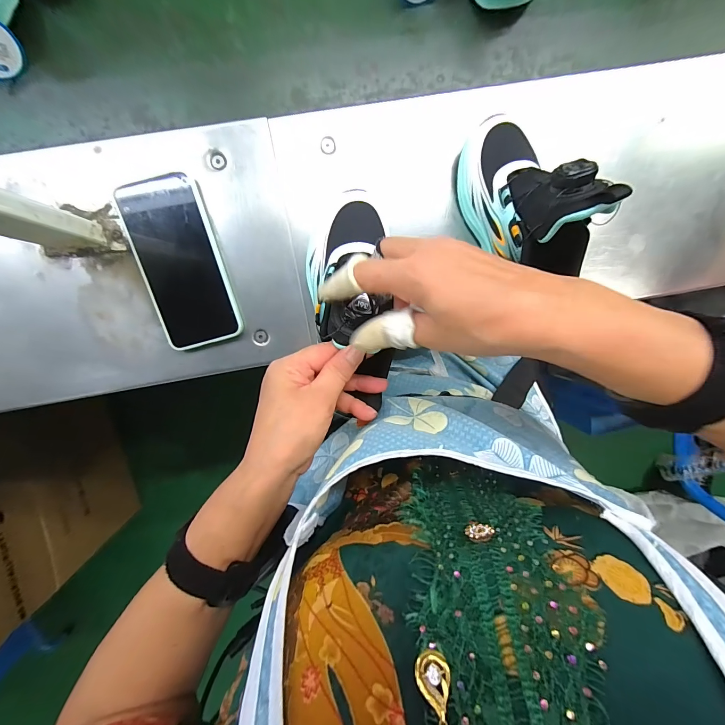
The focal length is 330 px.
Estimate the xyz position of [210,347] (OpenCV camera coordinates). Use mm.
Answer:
(-161, -15, 344)

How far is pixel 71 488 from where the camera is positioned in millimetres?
826

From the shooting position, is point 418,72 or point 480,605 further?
point 418,72

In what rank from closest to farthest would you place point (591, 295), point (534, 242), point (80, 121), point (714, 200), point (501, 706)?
1. point (501, 706)
2. point (591, 295)
3. point (534, 242)
4. point (80, 121)
5. point (714, 200)

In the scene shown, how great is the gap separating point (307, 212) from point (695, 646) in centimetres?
37.6

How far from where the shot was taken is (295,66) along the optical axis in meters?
0.330

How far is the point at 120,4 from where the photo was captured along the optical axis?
12.19 inches

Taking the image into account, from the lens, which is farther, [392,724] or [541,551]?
[541,551]

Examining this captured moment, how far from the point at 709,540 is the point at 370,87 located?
1.531 m

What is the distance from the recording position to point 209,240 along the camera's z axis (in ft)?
1.048

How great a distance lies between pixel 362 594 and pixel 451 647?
0.123 feet

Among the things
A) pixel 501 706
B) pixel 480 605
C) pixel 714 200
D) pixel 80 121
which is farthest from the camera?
pixel 714 200

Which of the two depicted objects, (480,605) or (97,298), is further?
(97,298)

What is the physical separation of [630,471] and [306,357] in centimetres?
137.8

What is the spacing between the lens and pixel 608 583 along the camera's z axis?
121 millimetres

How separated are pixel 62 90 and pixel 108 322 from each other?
0.228m

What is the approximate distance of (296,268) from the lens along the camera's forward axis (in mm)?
345

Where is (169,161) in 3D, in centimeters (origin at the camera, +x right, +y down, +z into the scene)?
(-18.6, -19.4, 31.4)

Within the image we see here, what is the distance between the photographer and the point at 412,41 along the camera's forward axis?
33.0 cm

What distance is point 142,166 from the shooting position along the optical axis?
31.4 cm

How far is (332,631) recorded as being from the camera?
0.419 ft

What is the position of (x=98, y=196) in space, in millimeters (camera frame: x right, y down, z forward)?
(-258, -163, 318)

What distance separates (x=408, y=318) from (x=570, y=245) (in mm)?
171
